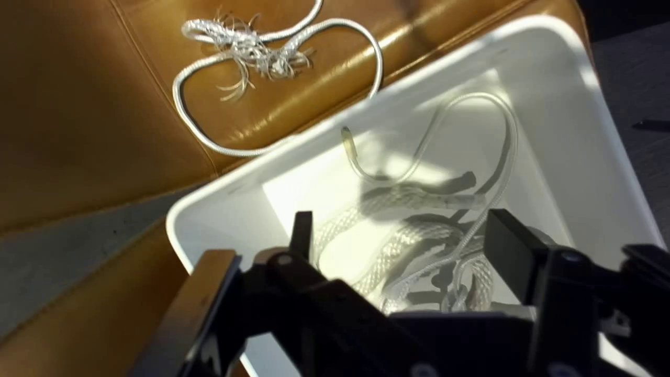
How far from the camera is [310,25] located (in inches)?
15.54

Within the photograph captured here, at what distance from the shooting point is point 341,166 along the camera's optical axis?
0.414 m

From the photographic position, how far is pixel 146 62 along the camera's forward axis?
16.69 inches

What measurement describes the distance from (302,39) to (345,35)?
0.044 m

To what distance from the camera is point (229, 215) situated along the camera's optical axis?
366 millimetres

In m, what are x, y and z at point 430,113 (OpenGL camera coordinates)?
(0.096, 0.076, -0.385)

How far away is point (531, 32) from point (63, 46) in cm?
39.0

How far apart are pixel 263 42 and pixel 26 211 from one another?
260 mm

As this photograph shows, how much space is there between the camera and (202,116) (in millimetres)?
429

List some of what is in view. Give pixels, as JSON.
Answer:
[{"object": "looped white cord", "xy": [256, 50]}, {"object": "thin white cord", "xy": [514, 141]}]

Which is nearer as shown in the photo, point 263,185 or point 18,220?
point 18,220

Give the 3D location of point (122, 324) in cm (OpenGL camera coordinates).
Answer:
(-17.2, -11.0, -31.2)

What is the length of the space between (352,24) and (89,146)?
265 millimetres

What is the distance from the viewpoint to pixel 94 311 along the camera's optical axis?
297mm

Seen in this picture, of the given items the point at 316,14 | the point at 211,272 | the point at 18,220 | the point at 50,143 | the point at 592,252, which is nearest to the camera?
the point at 211,272

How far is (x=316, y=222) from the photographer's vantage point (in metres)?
0.433

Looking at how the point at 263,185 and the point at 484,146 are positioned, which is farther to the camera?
the point at 263,185

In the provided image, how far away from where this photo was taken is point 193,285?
10.4cm
